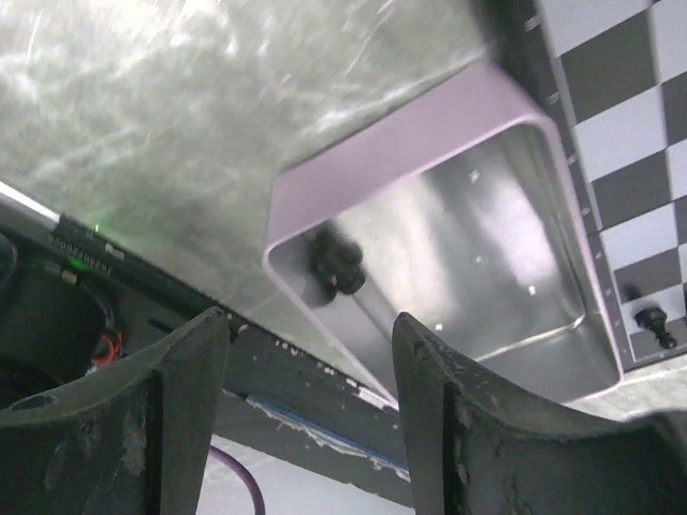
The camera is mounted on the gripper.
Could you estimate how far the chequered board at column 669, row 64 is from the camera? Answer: Roughly 17.0 centimetres from the viewpoint.
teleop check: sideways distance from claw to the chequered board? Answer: 13.2 centimetres to the right, more or less.
